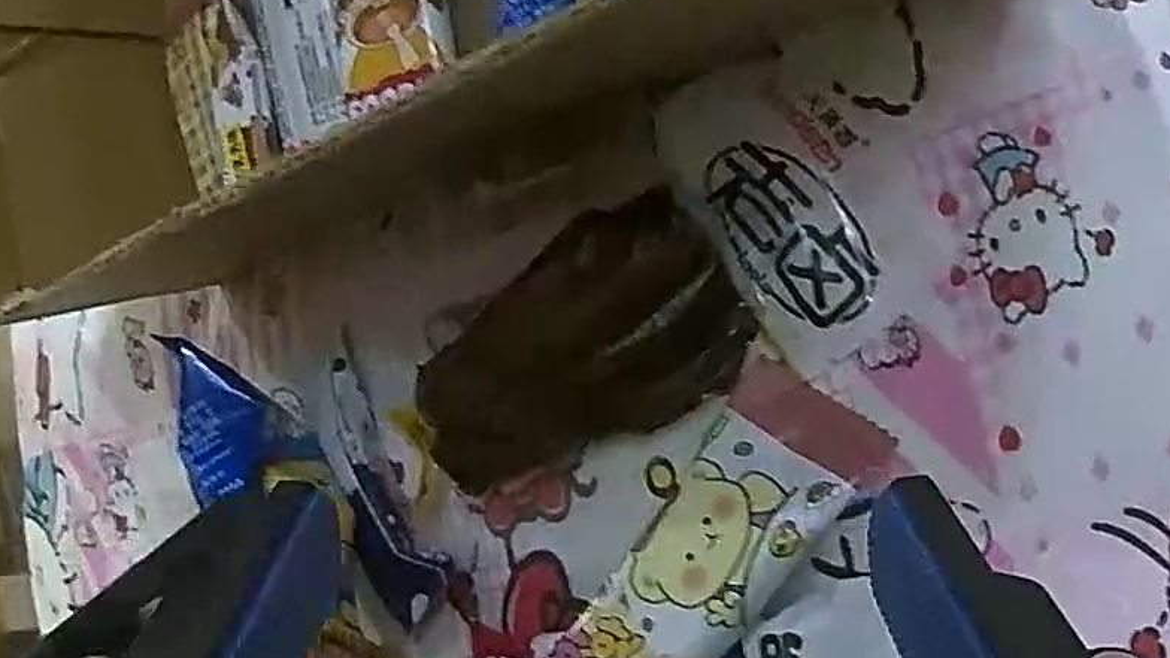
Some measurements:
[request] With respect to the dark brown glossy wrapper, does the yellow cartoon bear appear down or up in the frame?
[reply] down
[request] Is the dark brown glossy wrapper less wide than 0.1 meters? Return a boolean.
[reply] True
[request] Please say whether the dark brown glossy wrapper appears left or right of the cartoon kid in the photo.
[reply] right
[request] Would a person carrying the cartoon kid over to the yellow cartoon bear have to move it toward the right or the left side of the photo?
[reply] right
